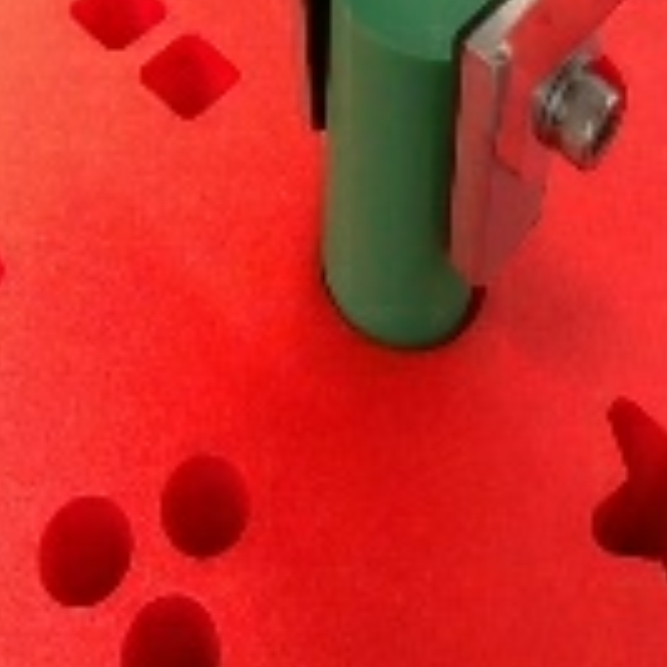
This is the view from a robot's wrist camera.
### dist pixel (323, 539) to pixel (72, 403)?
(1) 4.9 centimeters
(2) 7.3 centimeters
1

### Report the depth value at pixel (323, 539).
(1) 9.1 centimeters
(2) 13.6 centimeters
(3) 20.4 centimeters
2

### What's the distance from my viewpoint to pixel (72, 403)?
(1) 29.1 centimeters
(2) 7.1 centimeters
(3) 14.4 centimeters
3

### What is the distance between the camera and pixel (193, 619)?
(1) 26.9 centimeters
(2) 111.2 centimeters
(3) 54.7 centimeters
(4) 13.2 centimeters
4

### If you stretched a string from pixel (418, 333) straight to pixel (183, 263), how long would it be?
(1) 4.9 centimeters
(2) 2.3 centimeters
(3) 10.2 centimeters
1

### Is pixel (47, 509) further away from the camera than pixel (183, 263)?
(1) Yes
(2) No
2

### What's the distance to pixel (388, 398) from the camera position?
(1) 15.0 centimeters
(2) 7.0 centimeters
1

